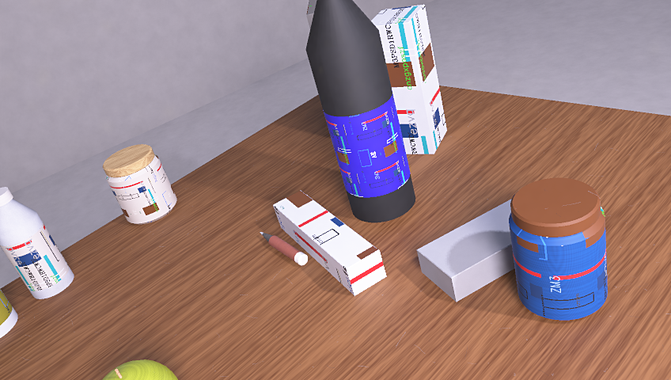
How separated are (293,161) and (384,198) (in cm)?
26.9

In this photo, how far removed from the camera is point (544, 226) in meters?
0.54

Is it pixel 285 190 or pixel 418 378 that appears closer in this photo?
pixel 418 378

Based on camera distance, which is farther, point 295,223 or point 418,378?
point 295,223

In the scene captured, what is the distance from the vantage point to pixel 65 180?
110.05 inches

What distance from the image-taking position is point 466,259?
64.6 cm

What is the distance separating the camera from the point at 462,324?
2.021 ft

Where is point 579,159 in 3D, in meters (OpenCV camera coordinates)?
(0.319, -0.040, 0.810)

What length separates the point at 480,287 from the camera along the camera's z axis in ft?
2.14

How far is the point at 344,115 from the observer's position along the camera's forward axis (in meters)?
0.73

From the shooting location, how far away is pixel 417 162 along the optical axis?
2.981 feet

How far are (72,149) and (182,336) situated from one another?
2.47 m

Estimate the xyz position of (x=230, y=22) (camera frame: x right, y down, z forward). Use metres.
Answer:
(-0.527, -0.841, 3.115)

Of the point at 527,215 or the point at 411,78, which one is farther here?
the point at 411,78

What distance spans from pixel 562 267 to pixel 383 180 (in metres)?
0.28

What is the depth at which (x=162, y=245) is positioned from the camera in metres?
0.89

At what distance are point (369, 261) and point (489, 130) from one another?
0.36 meters
